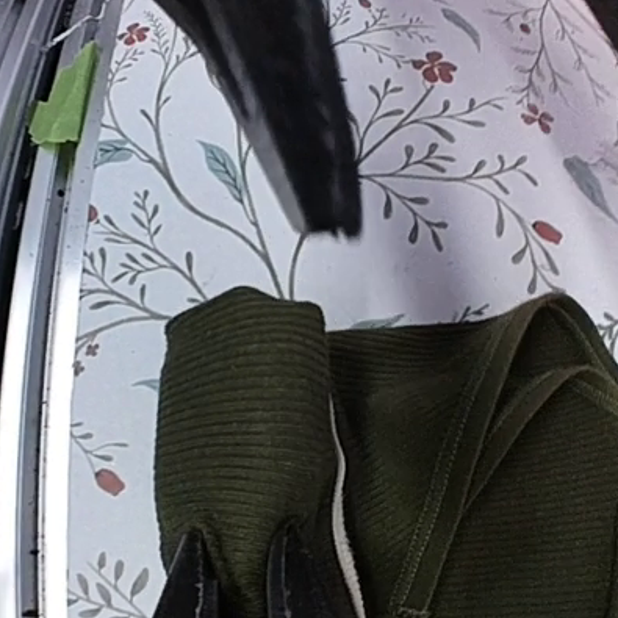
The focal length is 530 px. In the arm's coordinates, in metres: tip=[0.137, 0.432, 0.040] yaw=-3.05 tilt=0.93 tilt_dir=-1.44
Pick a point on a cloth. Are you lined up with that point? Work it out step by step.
Cloth: pixel (510, 499)
Going straight down, the gripper lands at: (244, 550)
Gap right in the image ≈ 0.066 m
Gap up in the image ≈ 0.005 m
Image right, in the arm's axes = (cos(yaw), sin(yaw)) = (cos(-3.05), sin(-3.05)) = (-0.996, -0.091)
Image up, in the arm's axes = (-sin(yaw), cos(yaw)) = (0.091, -0.996)
Move = gap right × image right + gap up × image up = 0.066 × (-0.996, -0.091) + 0.005 × (0.091, -0.996) = (-0.065, -0.011) m
Goal = tip + move = (0.137, 0.432) + (-0.065, -0.011) = (0.072, 0.421) m
Length of the move = √((-0.065)² + (-0.011)²) = 0.066 m
Lined up (within 0.02 m)? 0.066 ≥ 0.02, so no
